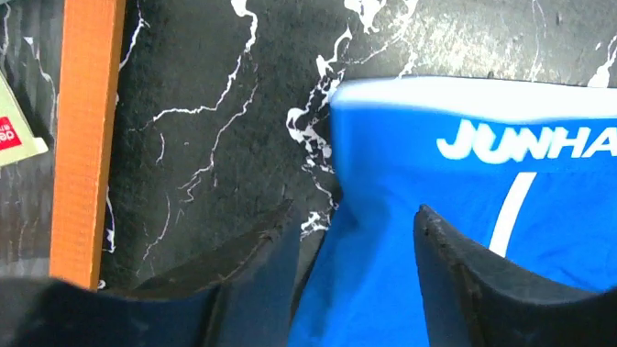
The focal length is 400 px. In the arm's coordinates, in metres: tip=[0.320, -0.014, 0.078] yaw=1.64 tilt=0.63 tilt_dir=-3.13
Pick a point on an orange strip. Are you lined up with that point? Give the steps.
Orange strip: pixel (86, 66)
Where the gripper would land if lowered straight down: (352, 174)
Error right in the picture ≈ -0.113 m
Error up in the picture ≈ 0.053 m
Picture right, in the arm's axes = (cos(yaw), sin(yaw)) = (cos(1.64), sin(1.64)) = (-0.069, 0.998)
Picture up, in the arm's axes = (-sin(yaw), cos(yaw)) = (-0.998, -0.069)
Move = error right · picture right + error up · picture up = -0.113 · (-0.069, 0.998) + 0.053 · (-0.998, -0.069) = (-0.045, -0.116) m
Target = tip + move = (0.320, -0.014) + (-0.045, -0.116) = (0.275, -0.130) m
Distance to move = √((-0.045)² + (-0.116)²) = 0.124 m
Lined up (within 0.02 m)? 0.124 ≥ 0.02, so no
